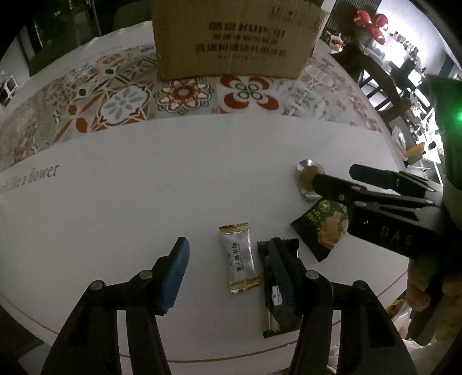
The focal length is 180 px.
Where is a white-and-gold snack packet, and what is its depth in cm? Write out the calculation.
Pixel: (238, 258)
Endpoints: (226, 259), (252, 255)
Size in the image = √((252 − 226)² + (259 − 255)²) = 26 px
Physical size ≈ 2.1 cm
Distance = focal length × physical size ÷ size in the image = 180 × 2.1 ÷ 26 = 14.5 cm
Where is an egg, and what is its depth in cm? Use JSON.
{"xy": [306, 176], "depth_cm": 17.1}
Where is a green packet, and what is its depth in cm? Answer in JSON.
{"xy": [320, 231], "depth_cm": 15.2}
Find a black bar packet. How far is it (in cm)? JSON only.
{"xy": [279, 314], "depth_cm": 12.2}
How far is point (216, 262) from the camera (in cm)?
14.3
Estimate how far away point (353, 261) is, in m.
0.15
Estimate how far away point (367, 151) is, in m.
0.21
